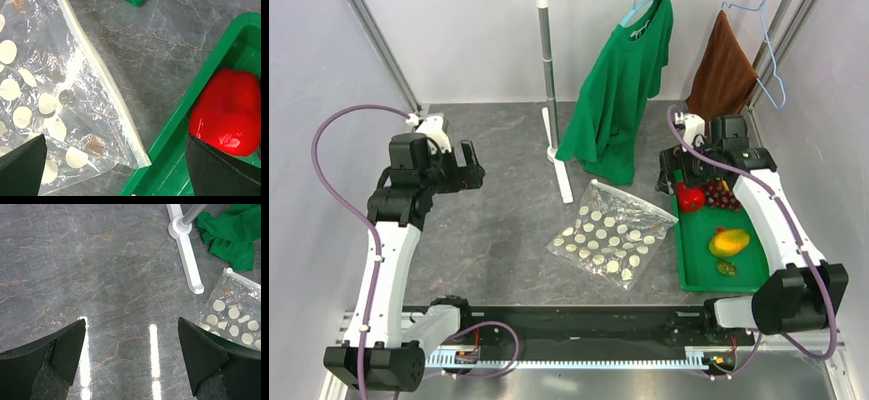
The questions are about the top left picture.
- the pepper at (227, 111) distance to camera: 24.3 centimeters
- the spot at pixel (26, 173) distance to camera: 11.4 centimeters
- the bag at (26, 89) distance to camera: 31.3 centimeters
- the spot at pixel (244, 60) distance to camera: 30.1 centimeters
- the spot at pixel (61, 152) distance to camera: 29.9 centimeters
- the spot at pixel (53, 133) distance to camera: 30.2 centimeters
